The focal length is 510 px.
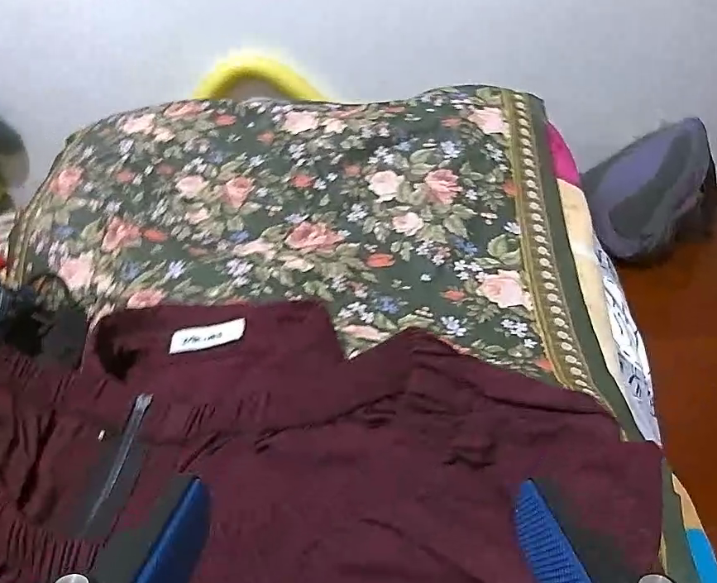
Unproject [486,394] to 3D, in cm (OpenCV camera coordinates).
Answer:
(7.0, 5.5, 26.6)

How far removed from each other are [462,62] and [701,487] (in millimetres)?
1203

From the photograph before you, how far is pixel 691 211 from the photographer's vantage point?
1181 millimetres

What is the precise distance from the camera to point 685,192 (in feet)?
3.698

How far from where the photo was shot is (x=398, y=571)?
0.217 meters

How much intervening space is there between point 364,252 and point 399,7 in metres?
0.991

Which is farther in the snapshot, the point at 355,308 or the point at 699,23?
the point at 699,23

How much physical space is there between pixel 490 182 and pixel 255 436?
454 millimetres

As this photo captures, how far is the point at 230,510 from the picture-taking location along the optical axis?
259 mm

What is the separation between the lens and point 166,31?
4.129 ft

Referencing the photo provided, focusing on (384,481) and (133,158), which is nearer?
(384,481)

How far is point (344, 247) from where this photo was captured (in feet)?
1.816

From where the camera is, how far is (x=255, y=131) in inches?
27.83

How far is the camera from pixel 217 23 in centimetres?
125.4

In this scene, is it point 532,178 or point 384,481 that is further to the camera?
point 532,178

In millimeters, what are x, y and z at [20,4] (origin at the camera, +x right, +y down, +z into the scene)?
(-1027, -937, 1137)

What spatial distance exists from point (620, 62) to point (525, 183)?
3.263 ft

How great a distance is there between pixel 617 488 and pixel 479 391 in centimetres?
9.3

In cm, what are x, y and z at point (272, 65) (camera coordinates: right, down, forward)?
(-23.7, -64.1, 132.2)

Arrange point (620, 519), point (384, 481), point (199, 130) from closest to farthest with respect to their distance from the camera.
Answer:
point (620, 519) → point (384, 481) → point (199, 130)

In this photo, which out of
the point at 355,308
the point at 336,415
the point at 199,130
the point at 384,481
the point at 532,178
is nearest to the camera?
the point at 384,481

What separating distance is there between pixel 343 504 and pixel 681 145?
1.304 meters

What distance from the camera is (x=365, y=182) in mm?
627
